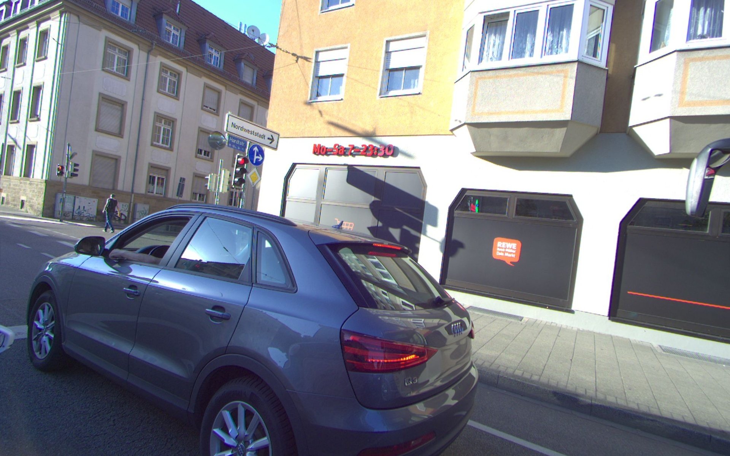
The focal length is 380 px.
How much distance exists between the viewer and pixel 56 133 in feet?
69.3

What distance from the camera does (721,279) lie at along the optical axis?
274 inches

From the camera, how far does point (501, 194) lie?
895cm

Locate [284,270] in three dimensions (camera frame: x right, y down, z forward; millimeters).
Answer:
(-719, 276, 3298)

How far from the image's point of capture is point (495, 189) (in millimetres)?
8938

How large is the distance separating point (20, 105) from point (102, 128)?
563 centimetres

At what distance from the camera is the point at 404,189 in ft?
33.3

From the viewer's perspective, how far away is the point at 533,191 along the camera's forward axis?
854 cm

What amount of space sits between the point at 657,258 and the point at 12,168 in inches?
1290

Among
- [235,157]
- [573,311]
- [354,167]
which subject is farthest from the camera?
[235,157]

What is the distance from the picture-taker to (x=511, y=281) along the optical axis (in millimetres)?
8763

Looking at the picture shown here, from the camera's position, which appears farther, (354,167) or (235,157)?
(235,157)

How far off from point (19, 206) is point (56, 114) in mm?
6113

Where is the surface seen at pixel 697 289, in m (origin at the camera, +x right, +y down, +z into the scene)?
(6.28, 0.93, 7.12)

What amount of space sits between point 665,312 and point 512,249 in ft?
10.0

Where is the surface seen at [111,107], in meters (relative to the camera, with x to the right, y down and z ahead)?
(-15.90, -7.86, 23.42)

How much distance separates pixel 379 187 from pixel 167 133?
2287cm

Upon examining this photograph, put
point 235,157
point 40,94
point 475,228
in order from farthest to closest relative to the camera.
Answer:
point 235,157, point 40,94, point 475,228

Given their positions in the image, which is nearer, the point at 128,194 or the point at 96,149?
the point at 96,149

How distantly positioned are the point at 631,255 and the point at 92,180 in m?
27.1

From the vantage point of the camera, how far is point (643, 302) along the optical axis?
752 centimetres

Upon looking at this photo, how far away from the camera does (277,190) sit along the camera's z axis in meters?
12.4

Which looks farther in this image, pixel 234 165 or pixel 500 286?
pixel 234 165
